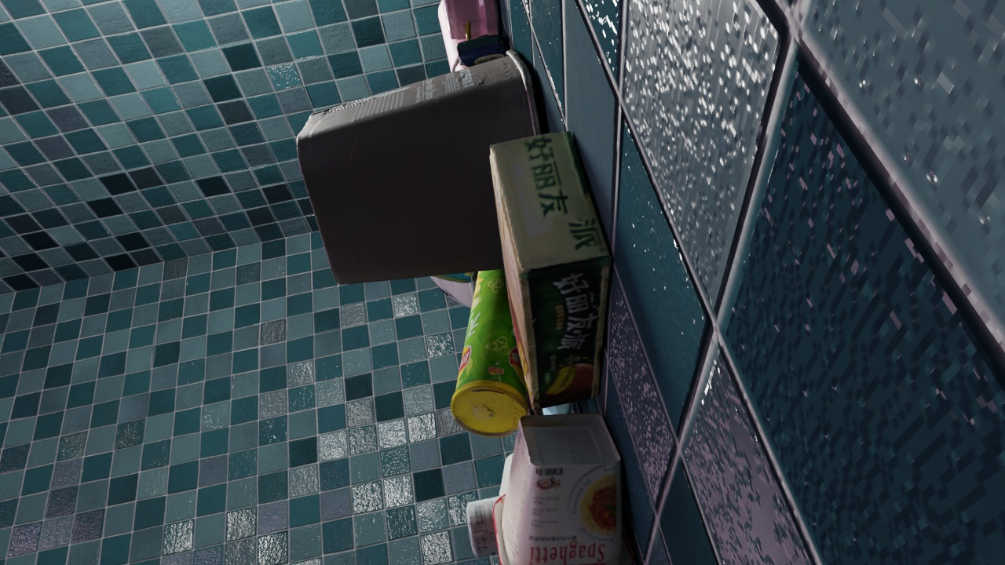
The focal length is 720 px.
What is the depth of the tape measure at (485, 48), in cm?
80.3
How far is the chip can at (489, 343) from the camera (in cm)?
73.6
